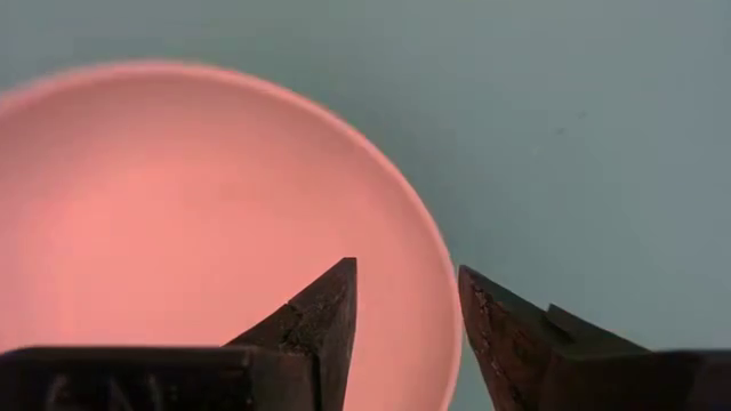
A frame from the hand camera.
What's the range from the camera to the spot at pixel 628,338 (inches)?

6.9 inches

Check if the spot at pixel 648,244 is closer to camera than the spot at pixel 340,297. Return a boolean.

false

Nearer to camera: the spot at pixel 520,372, or the spot at pixel 486,101?

the spot at pixel 520,372

Please report the distance between the lens and the spot at pixel 479,203. Measure in inches.

6.1 inches

